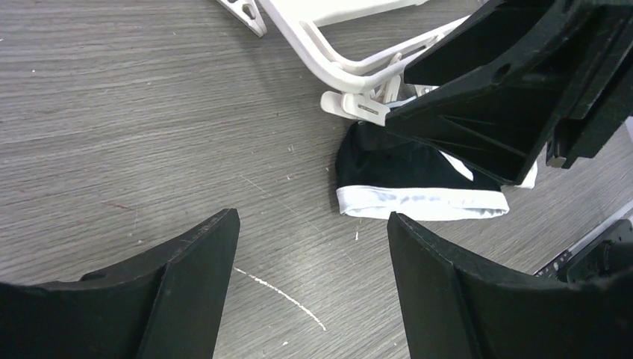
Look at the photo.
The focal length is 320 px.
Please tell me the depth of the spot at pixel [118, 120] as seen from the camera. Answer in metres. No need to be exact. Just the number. 0.19
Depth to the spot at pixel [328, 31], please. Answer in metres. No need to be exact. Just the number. 0.29
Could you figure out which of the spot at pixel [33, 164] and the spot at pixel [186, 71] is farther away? spot at pixel [186, 71]
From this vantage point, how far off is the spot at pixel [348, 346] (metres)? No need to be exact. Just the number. 0.23
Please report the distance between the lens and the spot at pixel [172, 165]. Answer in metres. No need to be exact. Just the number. 0.20
